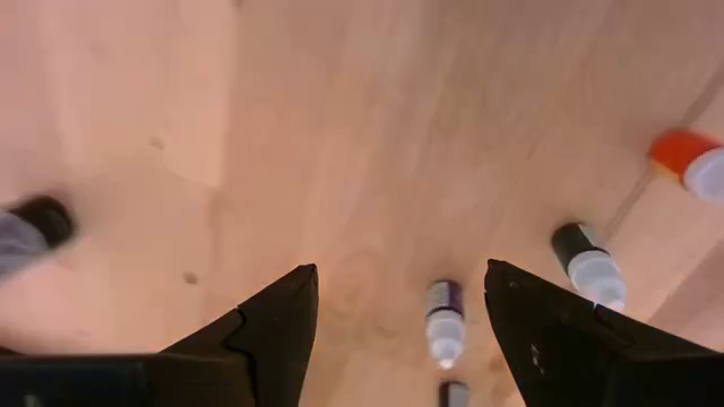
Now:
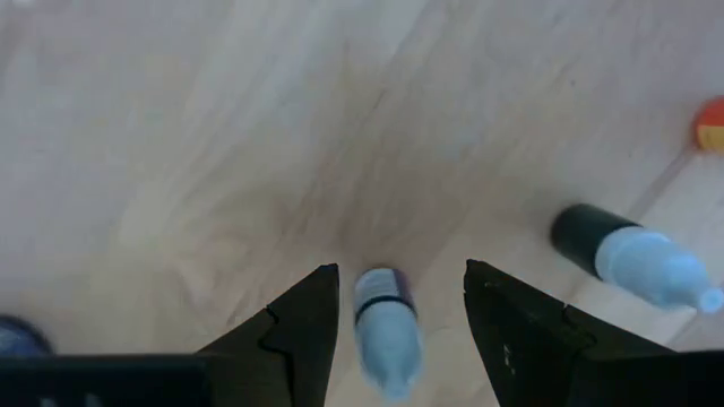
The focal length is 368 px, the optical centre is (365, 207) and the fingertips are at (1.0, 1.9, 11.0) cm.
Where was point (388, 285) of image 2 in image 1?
[442, 296]
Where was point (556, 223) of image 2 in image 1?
[555, 234]
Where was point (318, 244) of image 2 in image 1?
[399, 276]
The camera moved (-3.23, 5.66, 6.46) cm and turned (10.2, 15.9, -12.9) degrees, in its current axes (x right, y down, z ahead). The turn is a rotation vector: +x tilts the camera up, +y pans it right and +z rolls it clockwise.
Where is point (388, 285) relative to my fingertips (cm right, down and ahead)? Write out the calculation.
In image 1: (442, 296)
Lens distortion: small
With the camera's turn undone = (442, 296) rotated by (-10.2, -15.9, 12.9) degrees = (310, 372)
Shift in y = 372 − 285 = 87 px
Pixels from centre = 372 − 207 = 165 px
Depth = (focal length × move down − pixels from centre × move ahead) / shift = (368 × 5.66 − 165 × 6.46) / 87 = (2082.88 − 1065.9) / 87 = 1016.98 / 87 = 11.7 cm
Right of the camera = (x − centre x) × depth / focal length = (388 − 365) × 11.7 / 368 = 0.7 cm
Down from the camera = (y − centre y) × depth / focal length = (285 − 207) × 11.7 / 368 = 2.5 cm
Offset = (right, down, depth) − fingertips = (0.7, 2.5, 11.7) − (1.0, 1.9, 11.0) = (-0.3, 0.6, 0.7) cm
Would the fingertips close on that exact spot? yes
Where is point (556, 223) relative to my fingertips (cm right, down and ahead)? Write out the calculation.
In image 1: (555, 234)
Lens distortion: small
With the camera's turn undone = (555, 234) rotated by (-10.2, -15.9, 12.9) degrees = (427, 324)
Shift in x = 427 − 556 = -129 px
Pixels from centre = 427 − 365 = 62 px
Depth = (focal length × move right − pixels from centre × move ahead) / shift = (368 × (-3.23) − 62 × 6.46) / (-129) = (-1188.64 − 400.52) / (-129) = -1589.16 / (-129) = 12.3 cm
Right of the camera = (x − centre x) × depth / focal length = (556 − 365) × 12.3 / 368 = 6.4 cm
Down from the camera = (y − centre y) × depth / focal length = (223 − 207) × 12.3 / 368 = 0.5 cm
Offset = (right, down, depth) − fingertips = (6.4, 0.5, 12.3) − (1.0, 1.9, 11.0) = (5.4, -1.4, 1.3) cm
Would the fingertips close on that exact spot? no
